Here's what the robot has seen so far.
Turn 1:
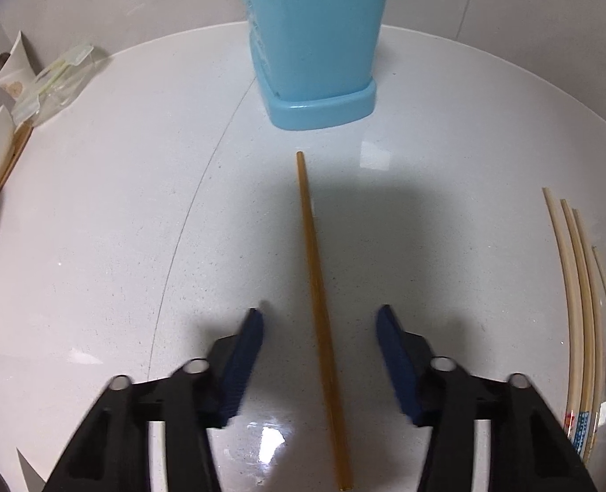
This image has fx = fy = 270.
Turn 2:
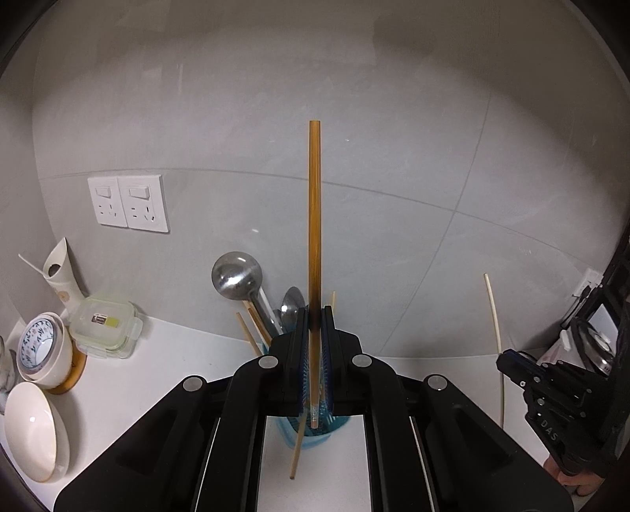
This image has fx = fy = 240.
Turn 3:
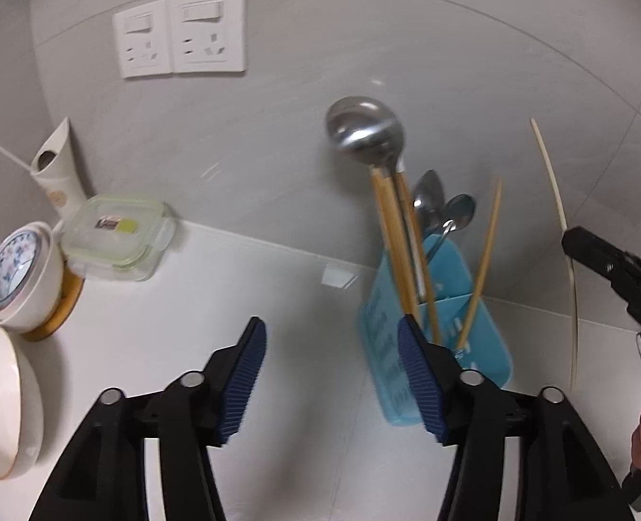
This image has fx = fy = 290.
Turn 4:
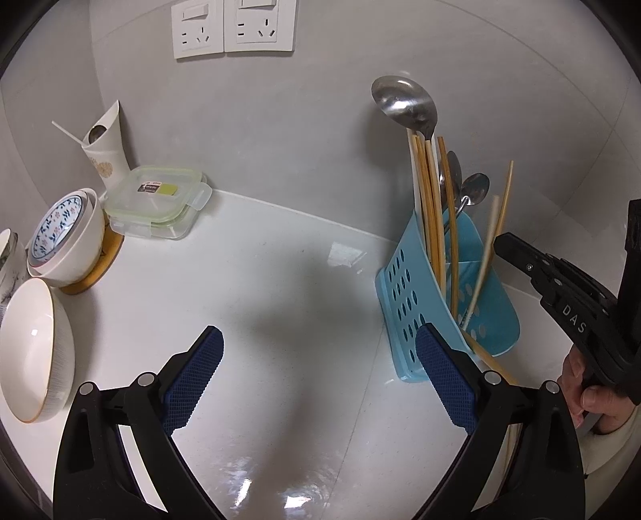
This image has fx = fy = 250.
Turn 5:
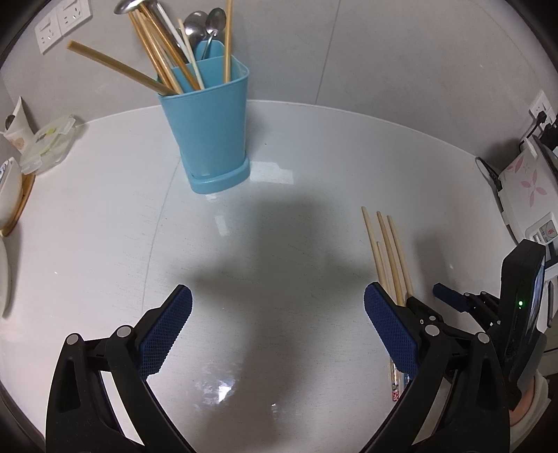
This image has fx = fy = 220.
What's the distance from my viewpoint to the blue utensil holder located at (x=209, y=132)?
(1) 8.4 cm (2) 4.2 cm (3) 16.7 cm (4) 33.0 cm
3

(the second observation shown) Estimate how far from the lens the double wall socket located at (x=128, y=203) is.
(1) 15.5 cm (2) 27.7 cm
2

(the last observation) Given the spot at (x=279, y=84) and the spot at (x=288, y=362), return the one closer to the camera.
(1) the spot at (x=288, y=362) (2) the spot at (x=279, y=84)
1

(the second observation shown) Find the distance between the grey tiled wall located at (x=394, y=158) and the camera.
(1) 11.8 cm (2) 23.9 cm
2

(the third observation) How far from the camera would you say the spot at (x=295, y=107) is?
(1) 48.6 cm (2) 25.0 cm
2

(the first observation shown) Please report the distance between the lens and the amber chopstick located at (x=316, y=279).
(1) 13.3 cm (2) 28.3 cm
1

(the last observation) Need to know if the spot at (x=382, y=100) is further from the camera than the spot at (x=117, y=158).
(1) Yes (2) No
1

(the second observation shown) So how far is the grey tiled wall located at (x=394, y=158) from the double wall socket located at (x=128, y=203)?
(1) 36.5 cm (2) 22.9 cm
1

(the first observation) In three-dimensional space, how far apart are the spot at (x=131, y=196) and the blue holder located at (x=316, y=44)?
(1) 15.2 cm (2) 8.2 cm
1

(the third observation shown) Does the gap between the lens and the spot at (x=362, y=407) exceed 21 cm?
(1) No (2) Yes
2

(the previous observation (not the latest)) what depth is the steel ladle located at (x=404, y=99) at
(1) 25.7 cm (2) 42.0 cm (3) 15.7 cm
3

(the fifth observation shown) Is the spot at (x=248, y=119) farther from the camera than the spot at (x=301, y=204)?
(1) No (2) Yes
2

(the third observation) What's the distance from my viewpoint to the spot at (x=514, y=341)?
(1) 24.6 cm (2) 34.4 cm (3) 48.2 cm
2

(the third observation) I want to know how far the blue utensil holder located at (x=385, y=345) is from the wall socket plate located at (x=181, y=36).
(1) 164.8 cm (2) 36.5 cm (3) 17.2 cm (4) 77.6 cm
2

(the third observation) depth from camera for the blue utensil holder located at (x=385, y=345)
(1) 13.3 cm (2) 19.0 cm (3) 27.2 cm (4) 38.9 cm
3

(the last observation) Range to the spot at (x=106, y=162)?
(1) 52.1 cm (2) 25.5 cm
2

